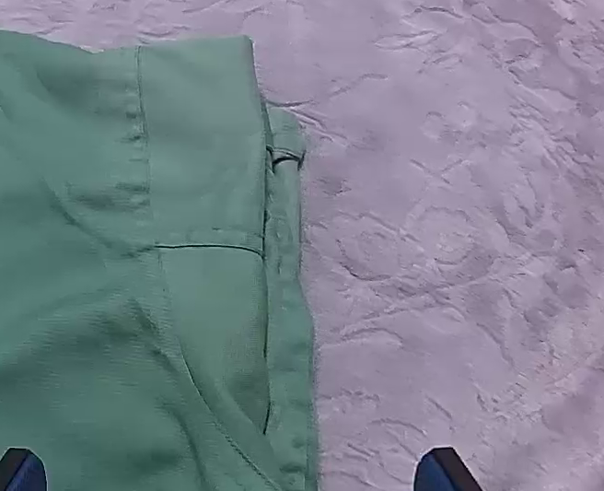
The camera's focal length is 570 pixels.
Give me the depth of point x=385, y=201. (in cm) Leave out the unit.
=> 28.0
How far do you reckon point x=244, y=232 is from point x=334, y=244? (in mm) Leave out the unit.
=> 55
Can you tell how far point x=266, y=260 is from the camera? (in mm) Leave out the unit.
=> 240
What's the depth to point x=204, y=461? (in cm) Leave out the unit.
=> 20.1
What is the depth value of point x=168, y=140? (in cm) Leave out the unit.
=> 25.1
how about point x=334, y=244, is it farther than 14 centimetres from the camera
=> Yes
